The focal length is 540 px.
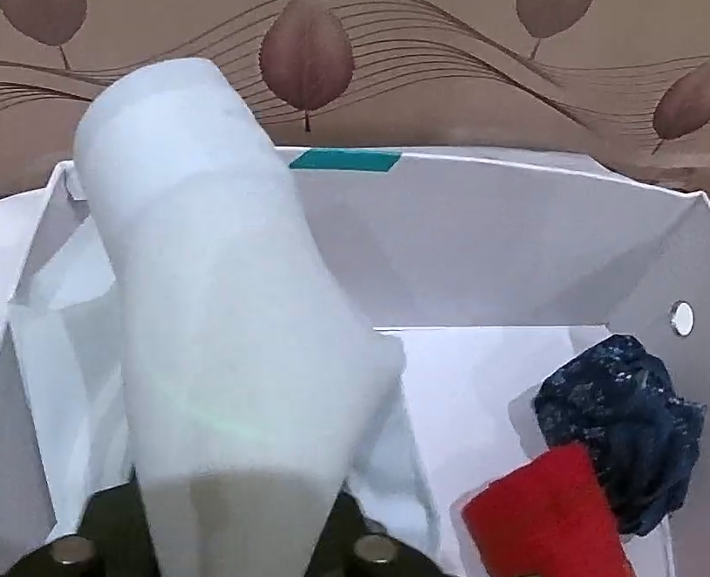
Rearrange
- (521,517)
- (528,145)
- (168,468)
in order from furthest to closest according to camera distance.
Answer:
(528,145) → (521,517) → (168,468)

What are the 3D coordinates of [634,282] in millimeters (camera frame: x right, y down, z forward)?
(160, -5, 274)

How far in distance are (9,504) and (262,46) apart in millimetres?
268

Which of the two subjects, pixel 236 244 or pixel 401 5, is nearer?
pixel 236 244

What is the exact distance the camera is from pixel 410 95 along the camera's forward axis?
339 mm

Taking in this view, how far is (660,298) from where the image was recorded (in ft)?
0.850

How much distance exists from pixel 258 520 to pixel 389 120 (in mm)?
317

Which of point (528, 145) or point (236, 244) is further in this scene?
point (528, 145)

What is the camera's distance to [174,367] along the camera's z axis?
8.8cm

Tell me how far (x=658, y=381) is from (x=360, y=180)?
156 millimetres

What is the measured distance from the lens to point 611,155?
401mm

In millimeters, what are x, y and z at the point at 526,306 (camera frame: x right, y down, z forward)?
(93, 9, 279)

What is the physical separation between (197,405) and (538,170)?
170mm

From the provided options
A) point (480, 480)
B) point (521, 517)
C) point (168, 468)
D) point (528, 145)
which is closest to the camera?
point (168, 468)

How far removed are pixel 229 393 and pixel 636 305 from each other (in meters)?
0.268

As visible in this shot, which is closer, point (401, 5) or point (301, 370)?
point (301, 370)

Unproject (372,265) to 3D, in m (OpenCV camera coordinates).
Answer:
(0.008, -0.010, 0.239)

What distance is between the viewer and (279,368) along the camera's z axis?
0.091 m

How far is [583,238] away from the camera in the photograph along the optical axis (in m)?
0.239

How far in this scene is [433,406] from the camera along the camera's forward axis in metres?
0.260

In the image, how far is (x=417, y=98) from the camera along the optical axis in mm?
341

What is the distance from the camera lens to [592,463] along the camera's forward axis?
0.215 meters

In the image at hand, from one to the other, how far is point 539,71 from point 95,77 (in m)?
0.285
